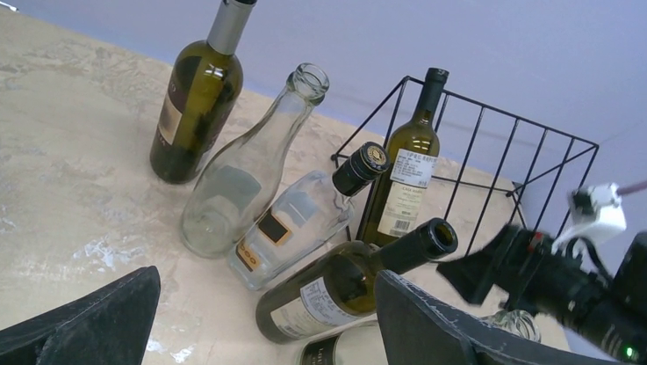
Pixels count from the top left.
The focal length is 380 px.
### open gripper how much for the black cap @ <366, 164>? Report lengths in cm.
2.7 cm

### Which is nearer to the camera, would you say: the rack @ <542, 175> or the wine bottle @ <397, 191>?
The wine bottle

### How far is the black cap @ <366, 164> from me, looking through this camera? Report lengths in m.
0.313 m

